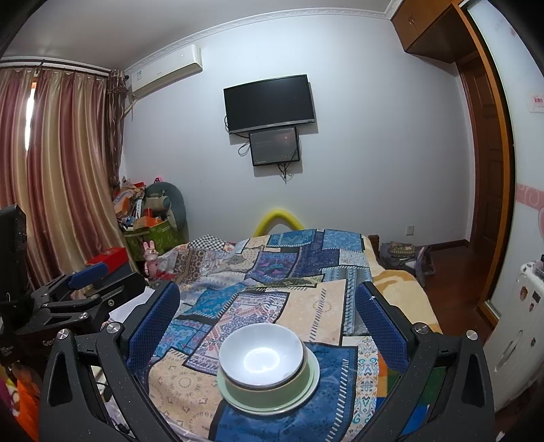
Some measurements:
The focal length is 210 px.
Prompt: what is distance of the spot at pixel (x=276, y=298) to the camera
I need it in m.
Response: I'd say 0.604 m.

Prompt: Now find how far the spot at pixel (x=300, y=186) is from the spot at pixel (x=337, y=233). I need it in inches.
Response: 31.4 in

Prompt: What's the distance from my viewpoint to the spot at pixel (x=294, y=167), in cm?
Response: Roughly 171.6 cm.

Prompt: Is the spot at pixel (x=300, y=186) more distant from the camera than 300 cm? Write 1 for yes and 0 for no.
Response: 0

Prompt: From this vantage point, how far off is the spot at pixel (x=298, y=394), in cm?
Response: I'd estimate 27.0 cm.

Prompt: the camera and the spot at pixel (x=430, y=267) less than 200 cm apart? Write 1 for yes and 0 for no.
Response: 1

